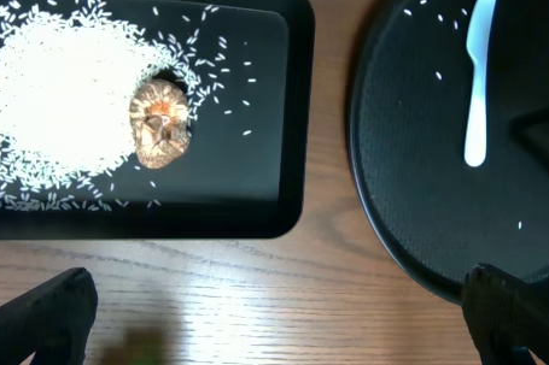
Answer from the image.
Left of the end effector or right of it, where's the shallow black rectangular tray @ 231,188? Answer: Left for the shallow black rectangular tray @ 231,188.
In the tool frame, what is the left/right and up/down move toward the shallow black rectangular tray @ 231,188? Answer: It's 4.1 cm to the left and 10.0 cm down in the gripper's frame.
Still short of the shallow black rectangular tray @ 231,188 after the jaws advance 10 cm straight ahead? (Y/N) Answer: Y.
